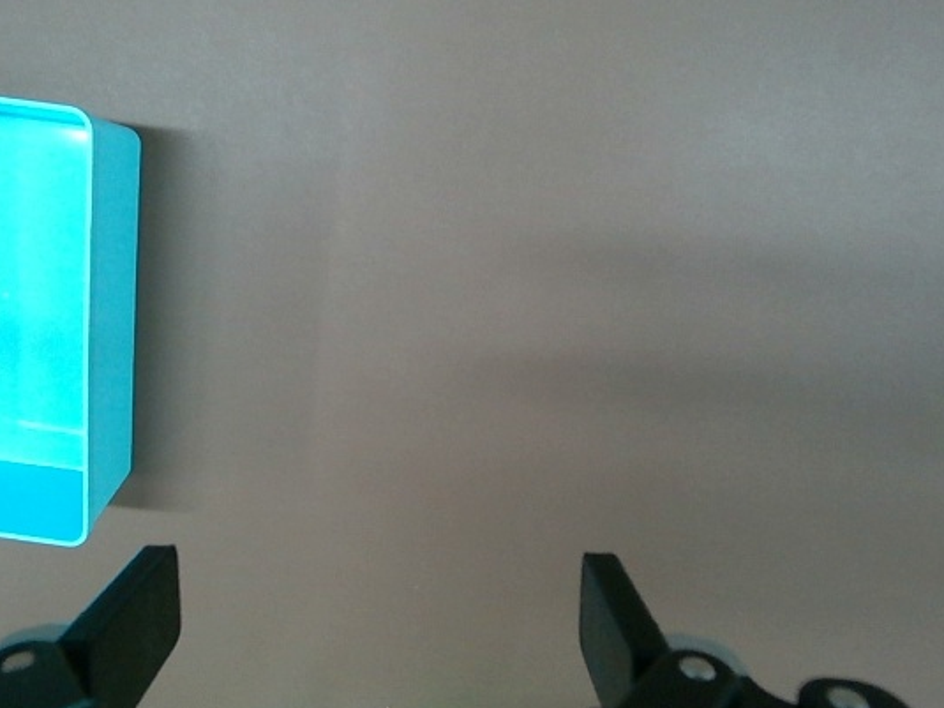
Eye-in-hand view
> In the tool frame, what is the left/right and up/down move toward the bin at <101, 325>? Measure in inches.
Left: 9.0 inches and up: 1.5 inches.
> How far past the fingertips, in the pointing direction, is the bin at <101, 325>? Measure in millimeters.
341 millimeters.
